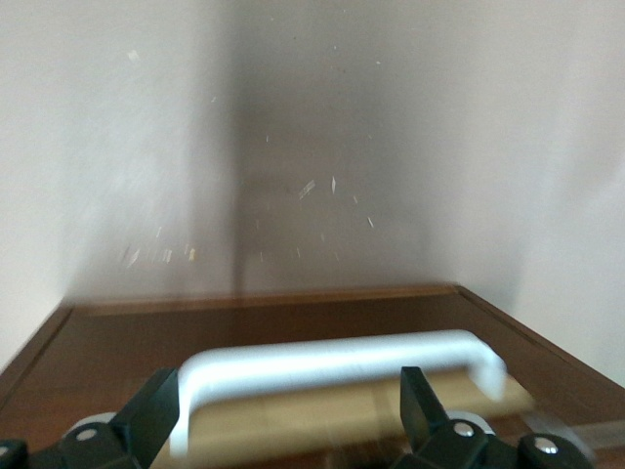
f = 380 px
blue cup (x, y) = No blue cup in view.
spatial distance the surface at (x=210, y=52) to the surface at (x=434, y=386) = 25.7 cm.
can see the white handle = 1.
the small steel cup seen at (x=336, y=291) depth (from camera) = Not in frame.
